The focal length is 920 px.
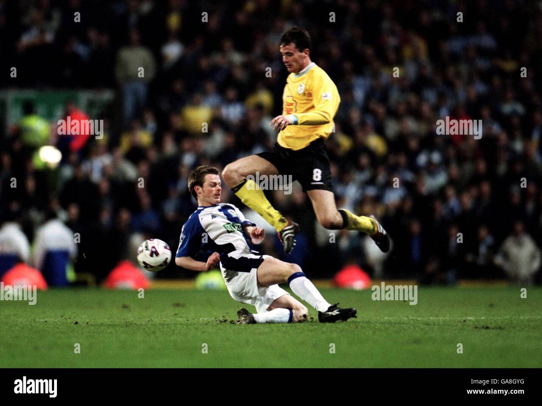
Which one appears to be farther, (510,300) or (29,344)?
(510,300)

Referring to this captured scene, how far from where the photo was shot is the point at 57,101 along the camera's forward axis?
1846 cm

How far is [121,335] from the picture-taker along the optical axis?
795cm

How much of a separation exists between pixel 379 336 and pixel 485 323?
63.6 inches

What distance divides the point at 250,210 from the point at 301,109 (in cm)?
710

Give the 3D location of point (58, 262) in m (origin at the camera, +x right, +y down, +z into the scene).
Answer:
(-3.50, 0.98, 15.11)

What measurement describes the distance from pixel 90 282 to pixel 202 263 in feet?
25.7

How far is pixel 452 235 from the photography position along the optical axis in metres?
16.1

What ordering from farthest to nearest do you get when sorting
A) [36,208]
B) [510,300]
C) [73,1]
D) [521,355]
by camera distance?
1. [73,1]
2. [36,208]
3. [510,300]
4. [521,355]

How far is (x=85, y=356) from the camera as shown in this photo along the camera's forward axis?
22.1 feet

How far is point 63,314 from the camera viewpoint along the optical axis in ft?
33.3

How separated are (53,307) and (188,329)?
136 inches

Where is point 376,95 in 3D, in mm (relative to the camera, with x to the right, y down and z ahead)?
(2146, -2176, 18614)

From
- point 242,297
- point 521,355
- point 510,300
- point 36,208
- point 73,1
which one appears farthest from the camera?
point 73,1

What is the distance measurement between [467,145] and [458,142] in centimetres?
30

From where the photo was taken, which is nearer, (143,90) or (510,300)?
(510,300)

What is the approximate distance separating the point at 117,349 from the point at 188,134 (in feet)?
35.1

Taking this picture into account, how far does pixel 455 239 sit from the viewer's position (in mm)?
16116

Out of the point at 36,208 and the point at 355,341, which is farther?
the point at 36,208

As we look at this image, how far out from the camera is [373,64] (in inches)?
757

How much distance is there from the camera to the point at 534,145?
17401mm

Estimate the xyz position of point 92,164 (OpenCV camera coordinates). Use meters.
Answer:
(-3.23, -0.70, 16.65)

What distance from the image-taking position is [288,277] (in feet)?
27.1
